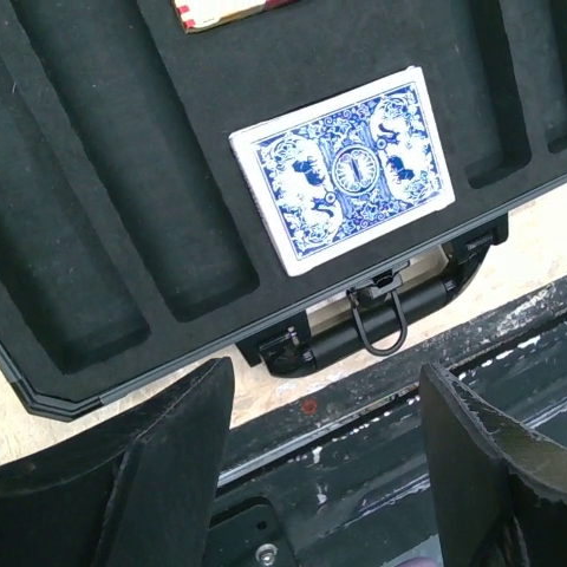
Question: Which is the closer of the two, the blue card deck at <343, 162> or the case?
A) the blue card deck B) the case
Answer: B) the case

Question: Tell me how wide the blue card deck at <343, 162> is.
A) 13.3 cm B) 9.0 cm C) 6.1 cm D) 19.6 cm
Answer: B) 9.0 cm

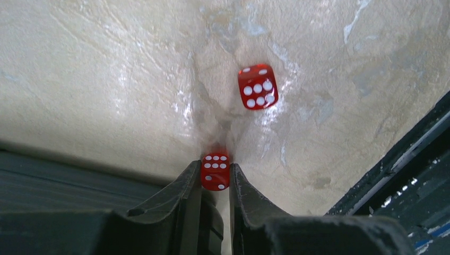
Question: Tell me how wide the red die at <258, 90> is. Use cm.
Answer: 1.7 cm

